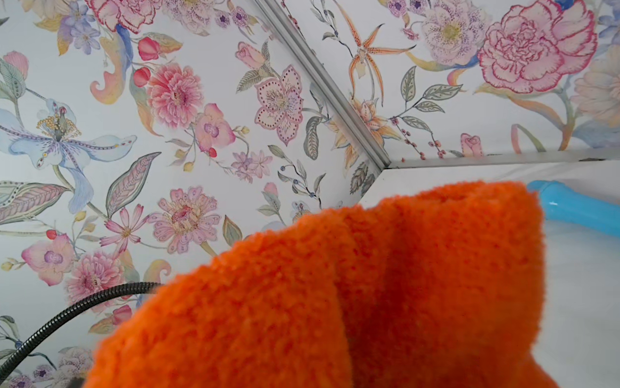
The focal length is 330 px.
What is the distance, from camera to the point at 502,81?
0.555 meters

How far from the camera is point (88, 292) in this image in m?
0.666

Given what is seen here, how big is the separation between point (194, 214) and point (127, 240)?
0.148 m

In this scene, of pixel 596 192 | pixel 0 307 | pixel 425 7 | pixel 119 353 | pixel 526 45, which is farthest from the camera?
pixel 0 307

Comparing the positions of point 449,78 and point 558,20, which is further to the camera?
point 449,78

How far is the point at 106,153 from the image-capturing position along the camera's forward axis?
0.672 meters

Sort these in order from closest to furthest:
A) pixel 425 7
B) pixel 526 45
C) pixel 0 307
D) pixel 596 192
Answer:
pixel 596 192 < pixel 526 45 < pixel 425 7 < pixel 0 307

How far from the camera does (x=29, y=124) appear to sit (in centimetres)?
61.3

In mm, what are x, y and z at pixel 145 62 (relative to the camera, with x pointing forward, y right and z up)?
(698, -354, 260)

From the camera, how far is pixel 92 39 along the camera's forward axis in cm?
65.4

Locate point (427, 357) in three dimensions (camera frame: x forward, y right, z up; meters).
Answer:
(0.079, 0.028, -0.037)

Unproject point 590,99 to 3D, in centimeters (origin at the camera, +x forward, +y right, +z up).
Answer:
(48.5, 39.3, 12.2)

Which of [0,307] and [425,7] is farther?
[0,307]

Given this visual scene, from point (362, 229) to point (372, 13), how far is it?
653mm

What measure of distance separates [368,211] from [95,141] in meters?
0.748

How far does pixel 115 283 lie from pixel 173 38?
513 mm

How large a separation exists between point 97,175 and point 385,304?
0.749 meters

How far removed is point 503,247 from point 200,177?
74.8 centimetres

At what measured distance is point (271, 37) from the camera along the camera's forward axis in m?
0.817

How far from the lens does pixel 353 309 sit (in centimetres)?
7.5

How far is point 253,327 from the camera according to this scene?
2.28 inches

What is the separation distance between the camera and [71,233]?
0.649 metres

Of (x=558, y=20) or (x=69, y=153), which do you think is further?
(x=69, y=153)
